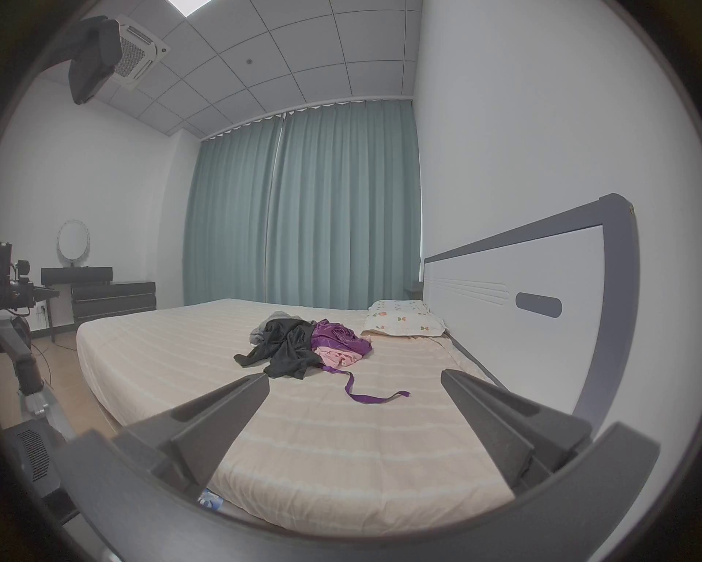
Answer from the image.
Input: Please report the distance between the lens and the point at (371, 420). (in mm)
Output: Around 358mm.
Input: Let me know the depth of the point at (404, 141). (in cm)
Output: Looks like 174cm.
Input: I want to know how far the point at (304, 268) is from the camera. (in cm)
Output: About 200cm from the camera.
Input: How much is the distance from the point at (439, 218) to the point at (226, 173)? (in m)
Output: That's roughly 2.74m.
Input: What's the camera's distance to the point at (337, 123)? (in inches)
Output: Estimated at 73in.
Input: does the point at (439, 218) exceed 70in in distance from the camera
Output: no
